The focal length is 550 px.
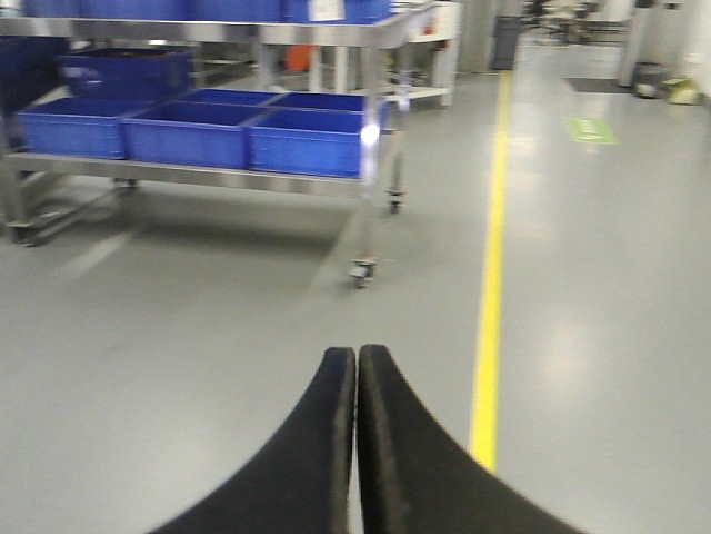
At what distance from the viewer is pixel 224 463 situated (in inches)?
50.79

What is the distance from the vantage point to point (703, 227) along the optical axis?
2506mm

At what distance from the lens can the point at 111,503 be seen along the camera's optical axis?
1191 mm

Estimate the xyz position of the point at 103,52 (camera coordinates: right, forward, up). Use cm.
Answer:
(-110.3, 245.5, 87.9)

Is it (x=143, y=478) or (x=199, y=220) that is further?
(x=199, y=220)

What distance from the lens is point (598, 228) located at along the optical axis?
2.494 metres

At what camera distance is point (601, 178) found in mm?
3119

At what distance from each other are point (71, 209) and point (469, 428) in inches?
85.08

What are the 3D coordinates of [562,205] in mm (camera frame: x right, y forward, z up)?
(1051, 2756, 228)

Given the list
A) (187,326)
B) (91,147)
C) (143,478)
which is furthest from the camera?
(91,147)

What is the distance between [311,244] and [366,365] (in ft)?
7.417

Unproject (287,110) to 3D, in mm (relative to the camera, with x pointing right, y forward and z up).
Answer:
(-263, 2204, 562)

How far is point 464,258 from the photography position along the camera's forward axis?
2.225 m

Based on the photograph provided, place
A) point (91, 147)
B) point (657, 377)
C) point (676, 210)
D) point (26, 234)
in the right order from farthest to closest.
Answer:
point (676, 210)
point (26, 234)
point (91, 147)
point (657, 377)

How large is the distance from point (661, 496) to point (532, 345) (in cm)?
56.3

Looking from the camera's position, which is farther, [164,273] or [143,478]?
[164,273]

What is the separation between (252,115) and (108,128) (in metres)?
0.549

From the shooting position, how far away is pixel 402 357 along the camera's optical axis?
163.8 cm

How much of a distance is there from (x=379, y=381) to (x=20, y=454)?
1520 millimetres

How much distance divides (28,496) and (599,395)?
141.0 centimetres

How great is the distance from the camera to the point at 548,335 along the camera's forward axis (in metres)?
1.744

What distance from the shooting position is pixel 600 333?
5.761 ft

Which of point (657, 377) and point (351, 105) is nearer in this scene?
point (657, 377)
